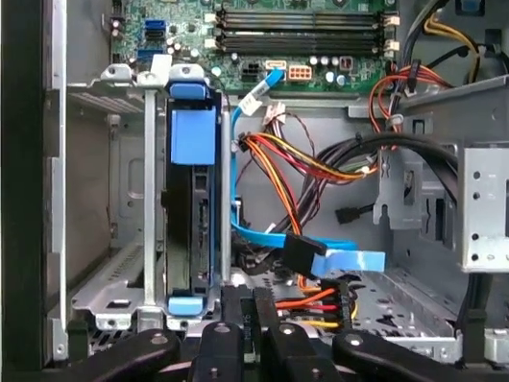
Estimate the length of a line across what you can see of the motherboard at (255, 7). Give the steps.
Physical span ≈ 24.4 cm
Endpoints: (112, 7), (396, 7)
Span in the image = 396 − 112 = 284 px
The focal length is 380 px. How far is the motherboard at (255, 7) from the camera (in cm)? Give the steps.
Depth = focal length × physical span / span in the image = 380 × 24.4 / 284 = 32.6 cm
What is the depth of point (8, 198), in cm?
17.0
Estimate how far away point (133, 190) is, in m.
0.342
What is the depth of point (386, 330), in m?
0.209
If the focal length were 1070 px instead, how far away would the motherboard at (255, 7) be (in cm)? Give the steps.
Depth = focal length × physical span / span in the image = 1070 × 24.4 / 284 = 91.9 cm
